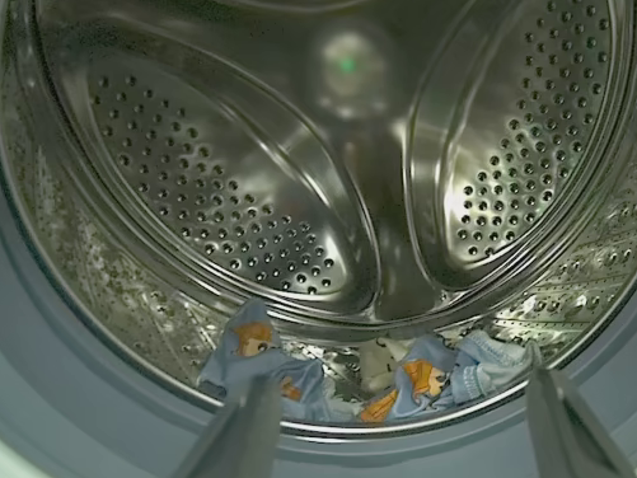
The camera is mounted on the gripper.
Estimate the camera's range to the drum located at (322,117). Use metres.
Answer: 0.521
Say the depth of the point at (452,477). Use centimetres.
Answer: 28.5
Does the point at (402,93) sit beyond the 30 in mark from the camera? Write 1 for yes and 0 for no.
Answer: 0
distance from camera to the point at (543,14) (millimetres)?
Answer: 488
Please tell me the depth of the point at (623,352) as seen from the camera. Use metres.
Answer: 0.264
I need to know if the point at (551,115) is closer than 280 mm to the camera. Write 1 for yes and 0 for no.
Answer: 0
